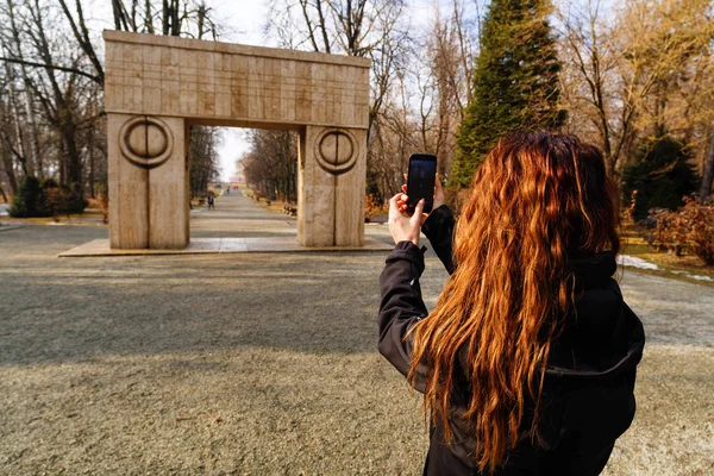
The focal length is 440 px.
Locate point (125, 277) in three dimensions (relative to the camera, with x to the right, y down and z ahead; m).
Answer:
(-4.04, 0.70, 7.73)

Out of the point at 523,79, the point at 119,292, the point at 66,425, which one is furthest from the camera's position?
the point at 523,79

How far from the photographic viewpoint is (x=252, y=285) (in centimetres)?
740

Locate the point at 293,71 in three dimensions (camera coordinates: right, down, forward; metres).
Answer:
(-1.59, -4.15, 11.06)

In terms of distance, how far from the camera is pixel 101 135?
35.9 meters

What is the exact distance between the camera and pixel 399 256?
125 centimetres

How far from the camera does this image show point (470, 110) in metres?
23.7

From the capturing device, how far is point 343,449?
2.69 m

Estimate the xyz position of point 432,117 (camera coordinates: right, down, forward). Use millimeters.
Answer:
(5434, -8685, 31797)

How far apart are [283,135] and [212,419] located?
34.2 m

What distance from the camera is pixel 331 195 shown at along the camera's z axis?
11.9m

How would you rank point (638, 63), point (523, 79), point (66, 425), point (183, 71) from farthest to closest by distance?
point (523, 79) → point (638, 63) → point (183, 71) → point (66, 425)

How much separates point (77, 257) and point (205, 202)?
38.0 metres

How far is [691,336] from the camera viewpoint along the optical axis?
5.14 m

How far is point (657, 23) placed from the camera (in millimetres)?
14055

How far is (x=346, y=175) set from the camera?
11875mm

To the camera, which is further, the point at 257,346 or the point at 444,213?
the point at 257,346

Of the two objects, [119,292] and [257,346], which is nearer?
[257,346]

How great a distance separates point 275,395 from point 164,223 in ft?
28.4

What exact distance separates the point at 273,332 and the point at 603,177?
427 centimetres

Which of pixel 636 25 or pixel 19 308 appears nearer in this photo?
pixel 19 308

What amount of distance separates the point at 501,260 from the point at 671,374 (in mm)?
3999

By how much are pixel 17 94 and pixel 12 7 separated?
632cm
